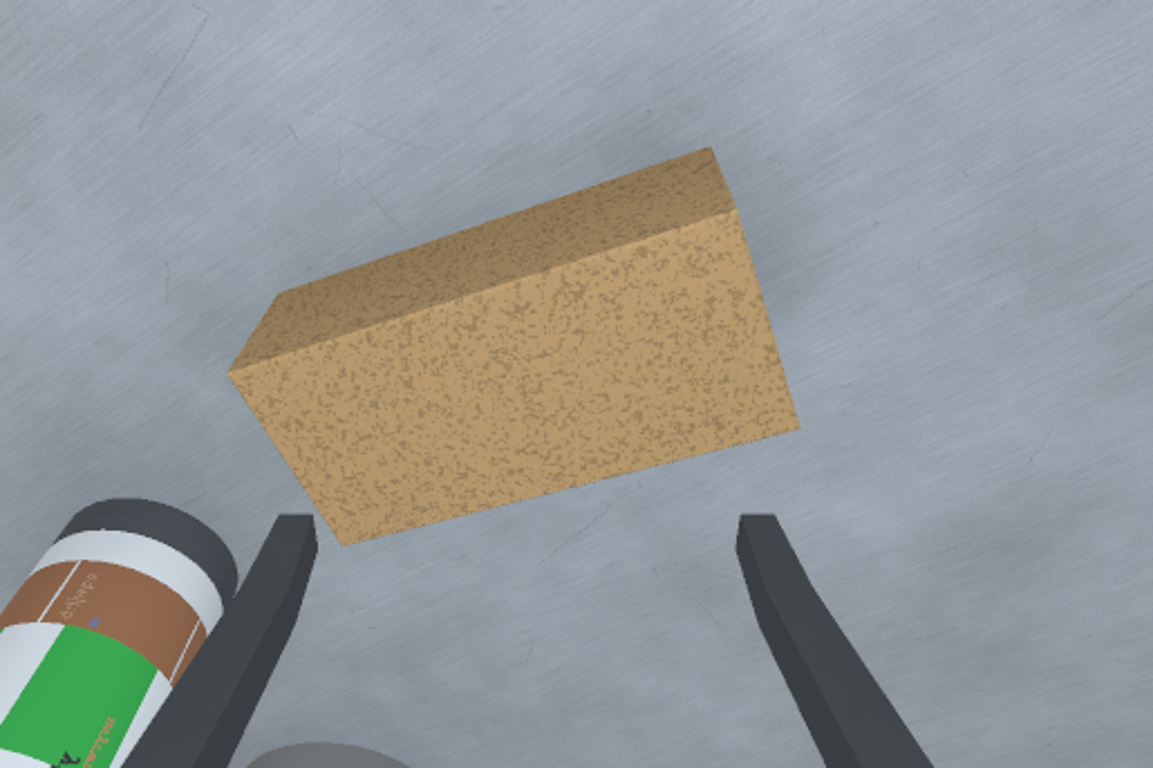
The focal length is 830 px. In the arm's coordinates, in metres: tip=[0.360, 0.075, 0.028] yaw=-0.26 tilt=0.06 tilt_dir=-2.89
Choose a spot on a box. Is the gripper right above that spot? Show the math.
Box: at (522, 354)
Spot straight below the gripper: (535, 414)
Offset right in the picture ≈ -0.003 m
Offset up in the picture ≈ 0.017 m
Picture right, in the arm's axes = (cos(yaw), sin(yaw)) = (cos(-0.26), sin(-0.26)) = (0.966, -0.257)
Picture up, in the arm's axes = (-sin(yaw), cos(yaw)) = (0.257, 0.966)
Move = offset right · picture right + offset up · picture up = -0.003 · (0.966, -0.257) + 0.017 · (0.257, 0.966) = (0.001, 0.017) m
Target = tip + move = (0.360, 0.075) + (0.001, 0.017) = (0.361, 0.092) m
Distance to move = √(0.001² + 0.017²) = 0.017 m
Lined up (within 0.02 m)? 0.017 < 0.02, so yes
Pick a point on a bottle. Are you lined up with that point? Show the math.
Bottle: at (59, 681)
Spot straight below the gripper: (535, 414)
Offset right in the picture ≈ -0.126 m
Offset up in the picture ≈ -0.076 m
Picture right, in the arm's axes = (cos(yaw), sin(yaw)) = (cos(-0.26), sin(-0.26)) = (0.966, -0.257)
Picture up, in the arm's axes = (-sin(yaw), cos(yaw)) = (0.257, 0.966)
Move = offset right · picture right + offset up · picture up = -0.126 · (0.966, -0.257) + (-0.076) · (0.257, 0.966) = (-0.141, -0.041) m
Target = tip + move = (0.360, 0.075) + (-0.141, -0.041) = (0.219, 0.034) m
Distance to move = √((-0.141)² + (-0.041)²) = 0.147 m
Lined up (within 0.02 m)? 0.147 ≥ 0.02, so no
